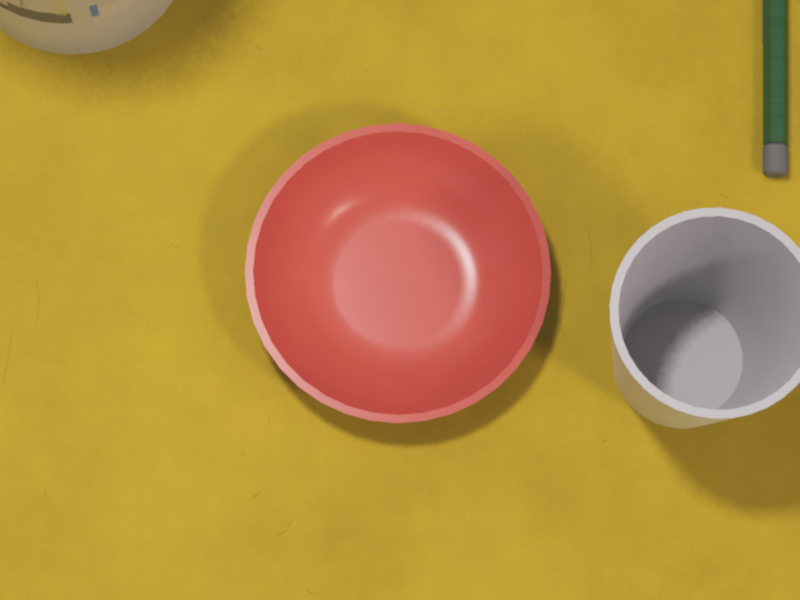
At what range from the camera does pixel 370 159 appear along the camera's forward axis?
102.2 centimetres

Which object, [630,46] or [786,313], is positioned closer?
[786,313]

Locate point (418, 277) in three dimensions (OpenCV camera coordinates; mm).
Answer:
(7, -8, 1025)

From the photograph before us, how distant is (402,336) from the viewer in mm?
1020

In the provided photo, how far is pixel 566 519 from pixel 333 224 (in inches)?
5.51

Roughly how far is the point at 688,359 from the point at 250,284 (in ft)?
0.543

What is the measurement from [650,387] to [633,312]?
0.085m

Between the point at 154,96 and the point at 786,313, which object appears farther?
the point at 154,96

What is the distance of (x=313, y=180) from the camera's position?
101.7 centimetres

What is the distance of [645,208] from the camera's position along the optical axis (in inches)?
40.81

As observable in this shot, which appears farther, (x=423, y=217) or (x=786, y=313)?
(x=423, y=217)

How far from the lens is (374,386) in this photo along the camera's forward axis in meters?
1.010

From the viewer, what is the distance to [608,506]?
1.014 meters

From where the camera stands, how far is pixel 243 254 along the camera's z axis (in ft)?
3.375

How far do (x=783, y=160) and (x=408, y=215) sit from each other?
5.62 inches

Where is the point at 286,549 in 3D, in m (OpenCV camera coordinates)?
(-0.042, 0.092, 1.007)

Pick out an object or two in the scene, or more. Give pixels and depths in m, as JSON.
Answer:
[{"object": "bowl", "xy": [397, 273], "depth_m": 1.025}]

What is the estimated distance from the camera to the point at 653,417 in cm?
100.1
